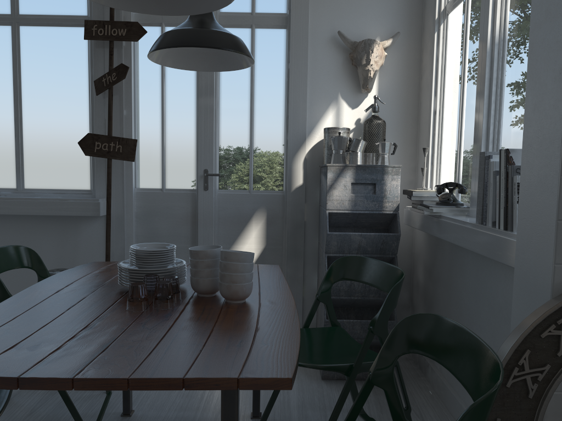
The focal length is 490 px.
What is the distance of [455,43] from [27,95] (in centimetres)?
331

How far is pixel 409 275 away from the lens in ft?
13.2

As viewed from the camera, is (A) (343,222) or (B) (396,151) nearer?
(A) (343,222)

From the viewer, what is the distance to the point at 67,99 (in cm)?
395

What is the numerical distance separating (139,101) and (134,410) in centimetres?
236

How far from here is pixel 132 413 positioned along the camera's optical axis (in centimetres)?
290

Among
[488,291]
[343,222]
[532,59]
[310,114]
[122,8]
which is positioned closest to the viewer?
[532,59]

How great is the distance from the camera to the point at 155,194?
4.01m

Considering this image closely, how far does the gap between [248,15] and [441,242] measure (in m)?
2.31

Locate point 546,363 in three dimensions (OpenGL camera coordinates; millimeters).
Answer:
(858, -467, -1573)

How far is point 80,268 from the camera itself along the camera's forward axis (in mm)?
2596

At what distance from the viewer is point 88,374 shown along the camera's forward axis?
4.06 feet

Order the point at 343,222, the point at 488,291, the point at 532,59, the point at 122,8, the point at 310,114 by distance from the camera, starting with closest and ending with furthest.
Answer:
the point at 532,59 → the point at 122,8 → the point at 488,291 → the point at 343,222 → the point at 310,114

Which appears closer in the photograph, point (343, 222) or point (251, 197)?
point (343, 222)

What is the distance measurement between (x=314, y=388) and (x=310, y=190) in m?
1.54

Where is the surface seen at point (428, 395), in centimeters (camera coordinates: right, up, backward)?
(98, -117, -323)

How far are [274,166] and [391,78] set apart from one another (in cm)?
117

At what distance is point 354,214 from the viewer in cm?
335

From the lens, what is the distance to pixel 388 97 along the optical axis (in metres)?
3.89

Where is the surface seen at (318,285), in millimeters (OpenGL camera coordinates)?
(296, -529, -3894)

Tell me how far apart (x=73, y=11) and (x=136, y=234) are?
185 centimetres

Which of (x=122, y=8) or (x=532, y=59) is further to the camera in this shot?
(x=122, y=8)

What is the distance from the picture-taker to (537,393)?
1566 millimetres
